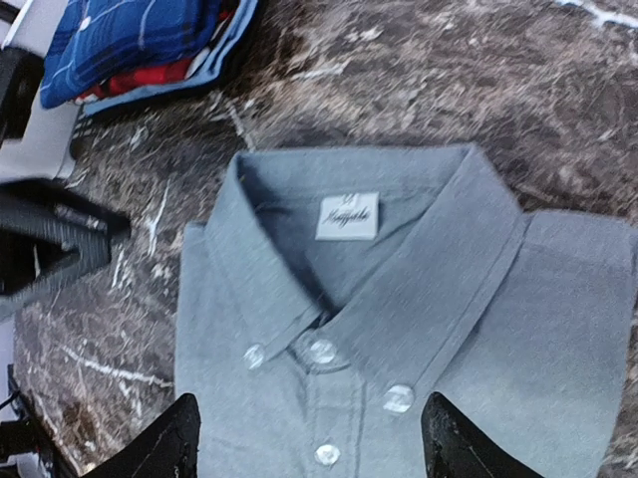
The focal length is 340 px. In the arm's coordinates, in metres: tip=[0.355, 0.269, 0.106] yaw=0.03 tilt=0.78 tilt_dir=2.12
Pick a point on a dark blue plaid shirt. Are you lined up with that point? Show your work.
Dark blue plaid shirt: pixel (105, 39)
Going straight down, the gripper lands at: (361, 382)
Gap right in the image ≈ -0.186 m
Gap up in the image ≈ 0.241 m
Image right, in the arm's axes = (cos(yaw), sin(yaw)) = (cos(0.03), sin(0.03)) = (1.000, 0.030)
Image up, in the arm's axes = (-sin(yaw), cos(yaw)) = (-0.030, 1.000)
Move = gap right · image right + gap up · image up = -0.186 · (1.000, 0.030) + 0.241 · (-0.030, 1.000) = (-0.193, 0.235) m
New position = tip + move = (0.355, 0.269) + (-0.193, 0.235) = (0.162, 0.504) m
Length of the move = √((-0.193)² + 0.235²) = 0.304 m
Lined up (within 0.02 m)? 0.304 ≥ 0.02, so no
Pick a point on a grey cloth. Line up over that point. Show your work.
Grey cloth: pixel (488, 304)
Going straight down, the gripper lands at: (361, 382)
Gap right in the image ≈ 0.054 m
Gap up in the image ≈ 0.030 m
Image right, in the arm's axes = (cos(yaw), sin(yaw)) = (cos(0.03), sin(0.03)) = (1.000, 0.030)
Image up, in the arm's axes = (-sin(yaw), cos(yaw)) = (-0.030, 1.000)
Move = gap right · image right + gap up · image up = 0.054 · (1.000, 0.030) + 0.030 · (-0.030, 1.000) = (0.053, 0.032) m
New position = tip + move = (0.355, 0.269) + (0.053, 0.032) = (0.408, 0.301) m
Length of the move = √(0.053² + 0.032²) = 0.062 m
Lined up already (within 0.02 m)? 0.062 ≥ 0.02, so no
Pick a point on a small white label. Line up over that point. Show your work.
Small white label: pixel (349, 216)
Going straight down, the gripper lands at: (361, 382)
Gap right in the image ≈ -0.011 m
Gap up in the image ≈ 0.078 m
Image right, in the arm's axes = (cos(yaw), sin(yaw)) = (cos(0.03), sin(0.03)) = (1.000, 0.030)
Image up, in the arm's axes = (-sin(yaw), cos(yaw)) = (-0.030, 1.000)
Move = gap right · image right + gap up · image up = -0.011 · (1.000, 0.030) + 0.078 · (-0.030, 1.000) = (-0.013, 0.078) m
New position = tip + move = (0.355, 0.269) + (-0.013, 0.078) = (0.342, 0.347) m
Length of the move = √((-0.013)² + 0.078²) = 0.079 m
Lined up already (within 0.02 m)? 0.079 ≥ 0.02, so no
